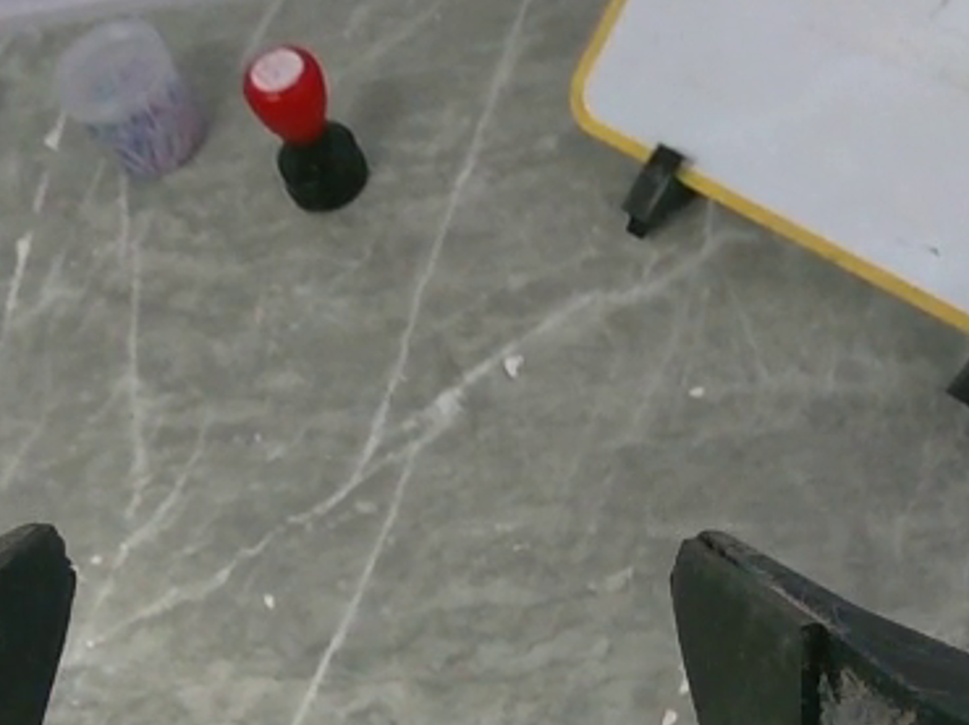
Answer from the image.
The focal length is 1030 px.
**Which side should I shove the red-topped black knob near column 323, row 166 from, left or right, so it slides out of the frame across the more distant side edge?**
Left

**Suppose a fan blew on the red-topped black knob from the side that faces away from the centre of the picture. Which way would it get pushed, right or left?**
Right

